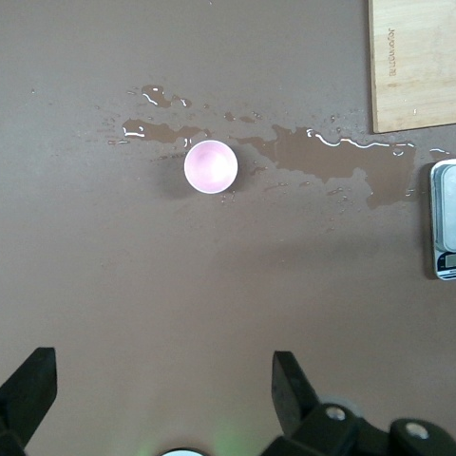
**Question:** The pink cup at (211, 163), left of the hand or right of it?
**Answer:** Right

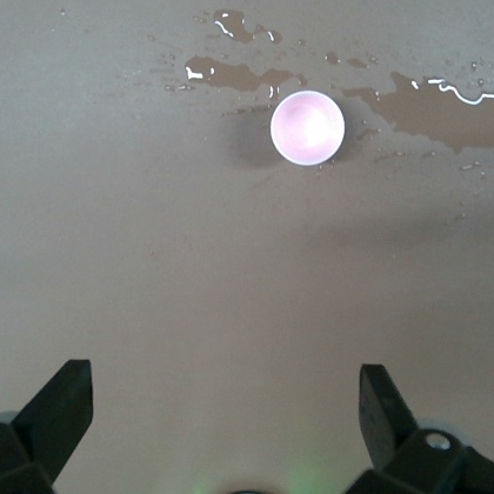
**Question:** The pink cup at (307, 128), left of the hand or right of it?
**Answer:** Right

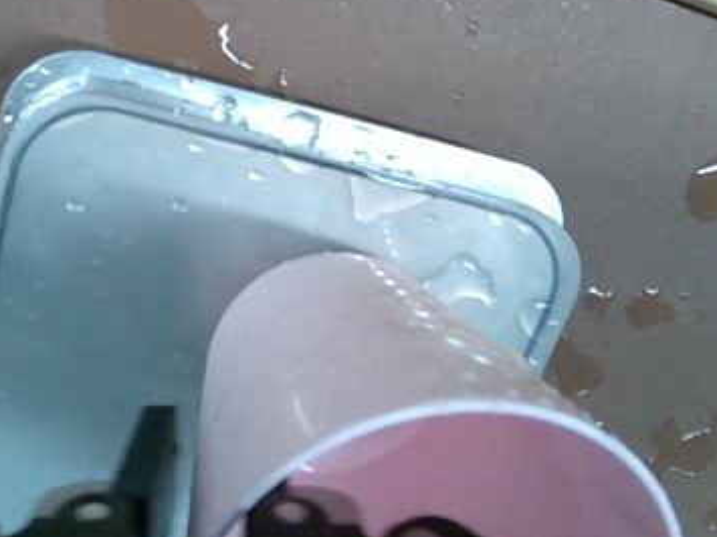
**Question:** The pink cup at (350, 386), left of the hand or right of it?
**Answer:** Right

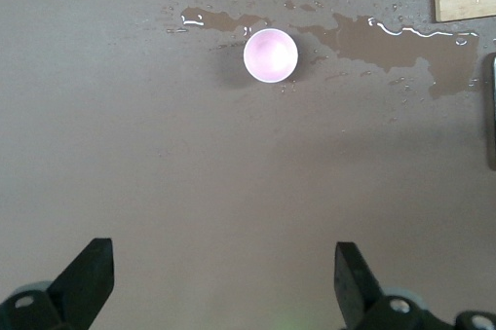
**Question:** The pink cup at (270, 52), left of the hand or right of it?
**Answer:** Right

